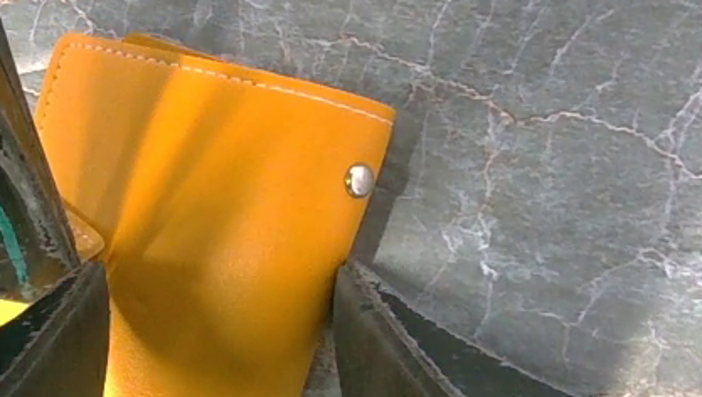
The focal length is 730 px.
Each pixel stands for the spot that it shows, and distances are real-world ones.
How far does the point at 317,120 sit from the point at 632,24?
6.3 cm

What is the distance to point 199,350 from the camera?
0.142 metres

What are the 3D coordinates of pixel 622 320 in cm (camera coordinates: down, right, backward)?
(2.2, 4.9, -14.4)

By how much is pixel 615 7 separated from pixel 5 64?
11.4 centimetres

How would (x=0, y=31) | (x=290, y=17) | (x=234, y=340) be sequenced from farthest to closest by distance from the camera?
1. (x=290, y=17)
2. (x=234, y=340)
3. (x=0, y=31)

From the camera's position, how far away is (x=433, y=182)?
15.4cm

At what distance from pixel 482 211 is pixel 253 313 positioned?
0.050 m

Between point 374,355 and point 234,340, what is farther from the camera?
point 234,340

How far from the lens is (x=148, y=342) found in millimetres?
144

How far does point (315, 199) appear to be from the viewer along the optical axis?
144 millimetres

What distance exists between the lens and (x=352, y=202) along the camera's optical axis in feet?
0.482

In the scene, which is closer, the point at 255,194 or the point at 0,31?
the point at 0,31

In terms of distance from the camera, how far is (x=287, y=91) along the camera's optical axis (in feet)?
0.476

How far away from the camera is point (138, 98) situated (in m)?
0.151

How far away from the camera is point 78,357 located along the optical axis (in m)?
0.109

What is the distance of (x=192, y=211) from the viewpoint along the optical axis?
14.5cm

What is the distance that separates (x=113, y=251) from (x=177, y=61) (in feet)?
0.139

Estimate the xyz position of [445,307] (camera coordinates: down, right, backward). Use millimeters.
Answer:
(22, 18, -151)

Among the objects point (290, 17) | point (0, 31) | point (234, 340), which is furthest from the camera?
point (290, 17)

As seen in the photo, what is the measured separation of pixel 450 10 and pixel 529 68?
2.0cm

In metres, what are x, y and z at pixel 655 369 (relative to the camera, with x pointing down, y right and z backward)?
(0.031, 0.054, -0.142)

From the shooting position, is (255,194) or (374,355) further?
(255,194)

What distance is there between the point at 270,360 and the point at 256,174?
0.037 m
